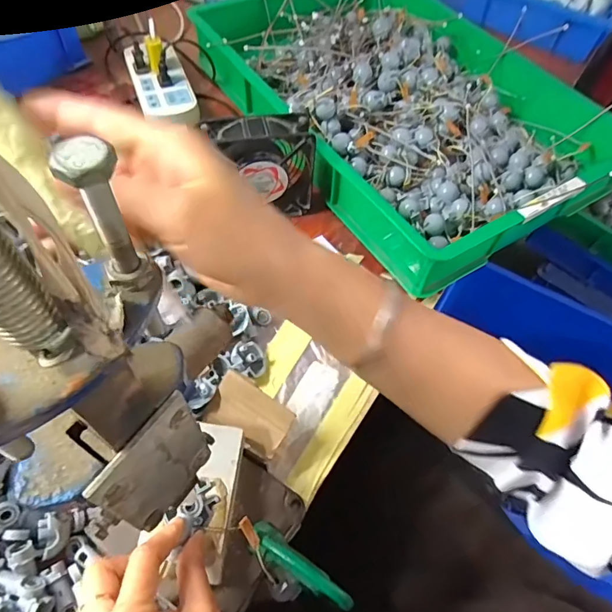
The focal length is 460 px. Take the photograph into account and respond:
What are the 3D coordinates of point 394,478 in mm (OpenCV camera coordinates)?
(100, 196, 525)

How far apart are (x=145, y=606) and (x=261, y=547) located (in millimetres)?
104

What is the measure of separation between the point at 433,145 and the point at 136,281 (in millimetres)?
522

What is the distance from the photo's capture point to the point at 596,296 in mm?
1133

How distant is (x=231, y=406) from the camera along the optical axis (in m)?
0.399

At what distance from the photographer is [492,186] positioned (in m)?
0.573

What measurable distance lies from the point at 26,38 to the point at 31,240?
31.40 inches

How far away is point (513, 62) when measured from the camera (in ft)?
2.371

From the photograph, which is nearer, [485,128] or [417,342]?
[417,342]

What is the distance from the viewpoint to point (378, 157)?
0.596m

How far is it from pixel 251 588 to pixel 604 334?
3.138 ft

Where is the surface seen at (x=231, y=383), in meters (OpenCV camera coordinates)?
(-0.064, 0.067, 0.401)

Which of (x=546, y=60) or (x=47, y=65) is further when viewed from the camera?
(x=546, y=60)

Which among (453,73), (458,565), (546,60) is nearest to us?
(458,565)

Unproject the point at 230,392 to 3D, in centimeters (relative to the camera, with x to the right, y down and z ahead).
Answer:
(-6.5, 7.5, 40.0)

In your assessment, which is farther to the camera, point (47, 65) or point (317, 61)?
point (47, 65)

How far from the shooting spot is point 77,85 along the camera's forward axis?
75.4 cm

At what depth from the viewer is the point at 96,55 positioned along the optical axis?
2.620 feet

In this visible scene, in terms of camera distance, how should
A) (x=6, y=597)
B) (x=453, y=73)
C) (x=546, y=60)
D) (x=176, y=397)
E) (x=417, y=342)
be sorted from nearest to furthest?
(x=176, y=397)
(x=417, y=342)
(x=6, y=597)
(x=453, y=73)
(x=546, y=60)

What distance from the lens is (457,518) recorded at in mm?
489

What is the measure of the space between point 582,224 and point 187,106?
899mm

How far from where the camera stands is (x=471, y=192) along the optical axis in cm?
55.1

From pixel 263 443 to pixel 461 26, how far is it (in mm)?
740
